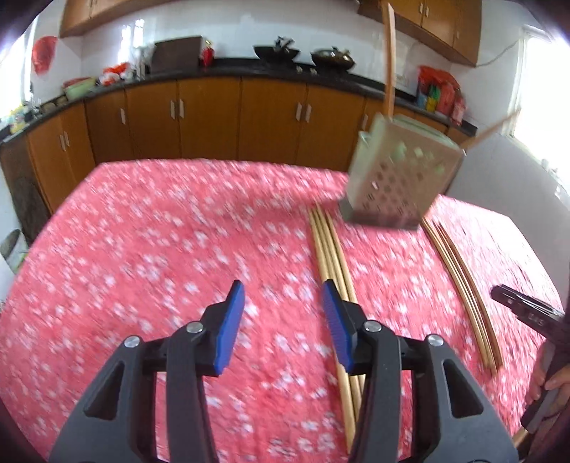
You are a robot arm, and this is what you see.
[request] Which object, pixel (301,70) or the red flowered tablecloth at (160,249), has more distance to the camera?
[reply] pixel (301,70)
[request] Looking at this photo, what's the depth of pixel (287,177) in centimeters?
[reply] about 33.6 cm
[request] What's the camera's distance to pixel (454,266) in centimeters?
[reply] about 23.5 cm
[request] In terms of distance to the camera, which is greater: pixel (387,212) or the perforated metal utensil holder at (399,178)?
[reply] pixel (387,212)
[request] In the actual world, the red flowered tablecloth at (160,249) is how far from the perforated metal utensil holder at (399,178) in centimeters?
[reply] about 27.6 cm
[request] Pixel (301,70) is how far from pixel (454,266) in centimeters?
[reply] about 138.8 cm
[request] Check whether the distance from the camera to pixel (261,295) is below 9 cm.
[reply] no
